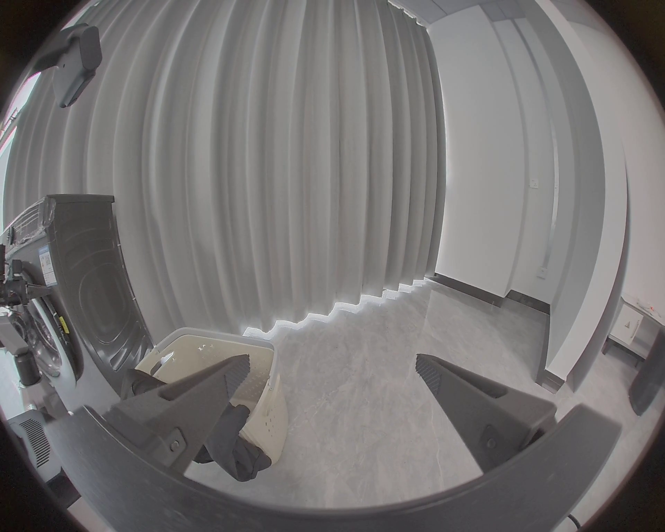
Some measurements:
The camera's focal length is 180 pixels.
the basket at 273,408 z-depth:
34.1 cm
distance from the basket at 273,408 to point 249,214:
73.7 cm
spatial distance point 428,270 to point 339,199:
121.0 cm
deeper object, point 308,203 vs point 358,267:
Point 358,267
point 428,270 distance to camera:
168.4 cm
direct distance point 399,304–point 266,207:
112.6 cm
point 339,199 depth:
103.1 cm
